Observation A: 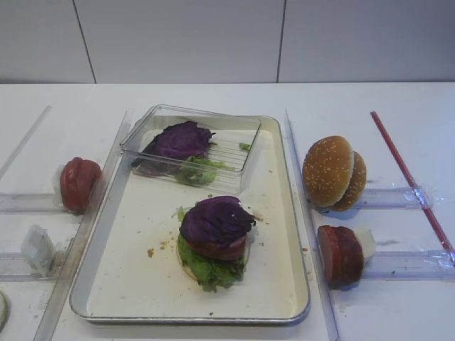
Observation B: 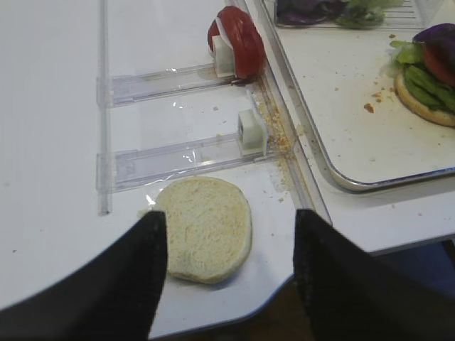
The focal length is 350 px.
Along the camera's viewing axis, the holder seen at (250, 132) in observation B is 0.297m out.
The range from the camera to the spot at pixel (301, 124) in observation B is 0.344m.
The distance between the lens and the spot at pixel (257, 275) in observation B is 0.268m.
